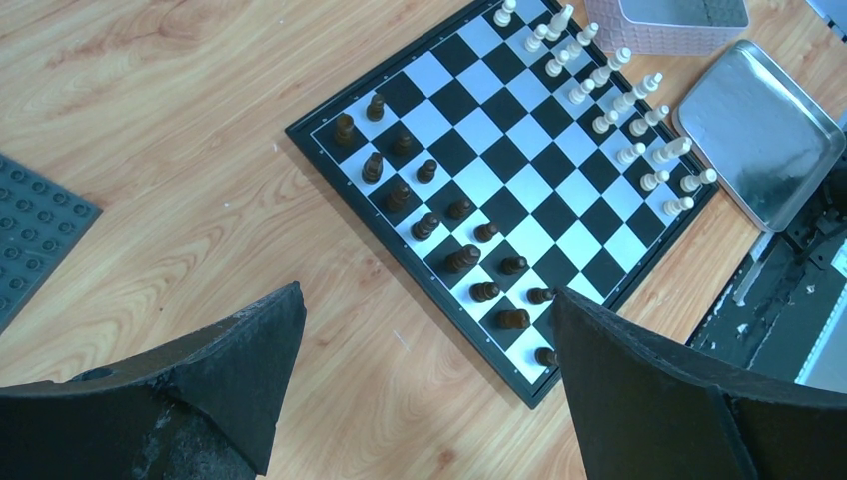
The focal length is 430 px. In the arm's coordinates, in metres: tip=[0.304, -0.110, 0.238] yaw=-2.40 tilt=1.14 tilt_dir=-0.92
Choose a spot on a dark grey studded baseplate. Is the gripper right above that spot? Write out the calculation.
Dark grey studded baseplate: at (48, 215)
Spot straight below the gripper: (375, 326)
Error right in the picture: about -0.245 m
Error up in the picture: about 0.074 m
Picture right, in the arm's axes = (cos(yaw), sin(yaw)) = (cos(-2.40), sin(-2.40)) = (-0.737, -0.675)
Picture up, in the arm's axes = (-sin(yaw), cos(yaw)) = (0.675, -0.737)
Move = error right * picture right + error up * picture up = -0.245 * (-0.737, -0.675) + 0.074 * (0.675, -0.737) = (0.231, 0.111) m
Target = tip + move = (0.304, -0.110) + (0.231, 0.111) = (0.535, 0.001) m
Length of the move = sqrt(0.231^2 + 0.111^2) = 0.256 m
Lined up (within 0.02 m)? 0.256 >= 0.02, so no
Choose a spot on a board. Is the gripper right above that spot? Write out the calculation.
Board: at (489, 117)
Spot straight below the gripper: (375, 326)
Error right in the picture: about 0.099 m
Error up in the picture: about 0.195 m
Picture right, in the arm's axes = (cos(yaw), sin(yaw)) = (cos(-2.40), sin(-2.40)) = (-0.737, -0.675)
Picture up, in the arm's axes = (-sin(yaw), cos(yaw)) = (0.675, -0.737)
Move = error right * picture right + error up * picture up = 0.099 * (-0.737, -0.675) + 0.195 * (0.675, -0.737) = (0.059, -0.211) m
Target = tip + move = (0.304, -0.110) + (0.059, -0.211) = (0.363, -0.321) m
Length of the move = sqrt(0.059^2 + (-0.211)^2) = 0.219 m
Lined up (within 0.02 m)? 0.219 >= 0.02, so no
